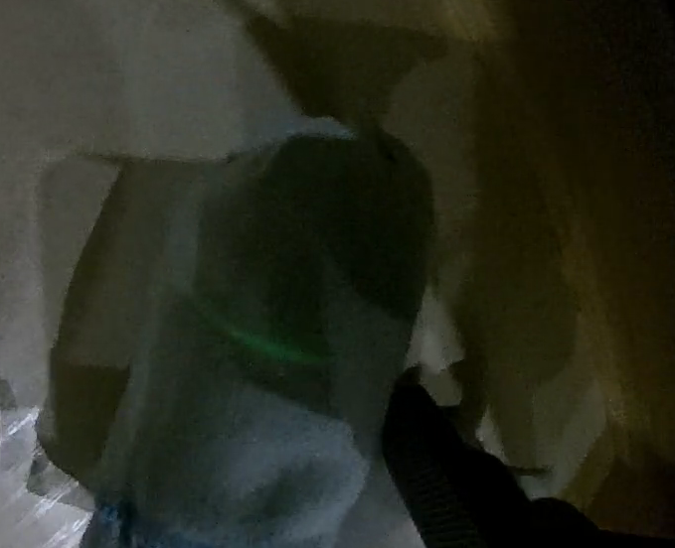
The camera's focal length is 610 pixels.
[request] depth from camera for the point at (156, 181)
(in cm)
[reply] 12.5
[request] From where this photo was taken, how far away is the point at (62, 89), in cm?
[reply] 11.0
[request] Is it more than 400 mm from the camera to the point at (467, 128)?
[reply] no
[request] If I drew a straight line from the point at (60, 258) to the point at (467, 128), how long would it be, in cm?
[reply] 12.4
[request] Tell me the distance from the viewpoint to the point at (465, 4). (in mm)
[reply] 165
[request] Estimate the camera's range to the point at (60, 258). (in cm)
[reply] 11.5
